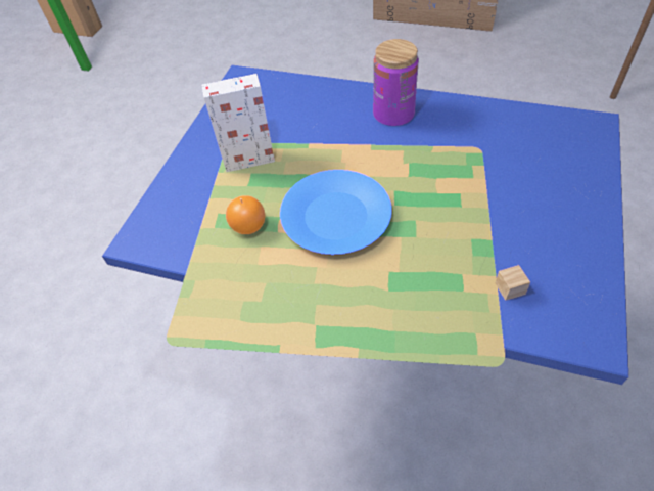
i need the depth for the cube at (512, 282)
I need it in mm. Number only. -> 782
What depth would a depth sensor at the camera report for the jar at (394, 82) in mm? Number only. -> 974
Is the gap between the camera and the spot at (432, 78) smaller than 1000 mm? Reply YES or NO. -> NO
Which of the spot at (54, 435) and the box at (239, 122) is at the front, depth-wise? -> box at (239, 122)
